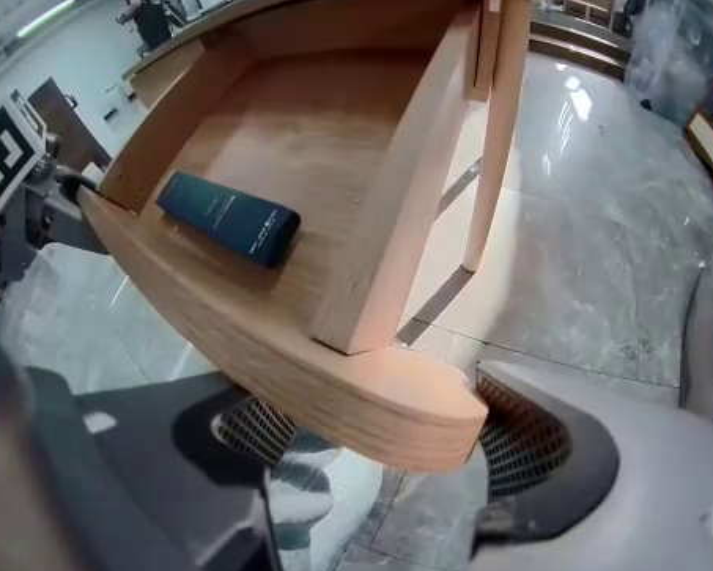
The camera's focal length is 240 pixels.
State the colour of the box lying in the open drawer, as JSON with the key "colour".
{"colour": "dark teal blue"}
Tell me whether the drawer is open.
Yes, it is open.
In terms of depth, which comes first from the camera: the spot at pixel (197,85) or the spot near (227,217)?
The spot near (227,217)
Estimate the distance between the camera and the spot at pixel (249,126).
0.214 meters
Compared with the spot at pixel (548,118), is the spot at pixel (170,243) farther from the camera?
No
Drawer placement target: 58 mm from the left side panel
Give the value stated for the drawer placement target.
The drawer placement target is 58 mm from the left side panel.
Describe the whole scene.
A wooden drawer stands open in front of a gripper, with a small dark box lying inside it. The gripper's two jaws are on either side of the end of the drawer front. Around them is a shiny grey, marble-look floor, with a pale wall and a dark door in the background.
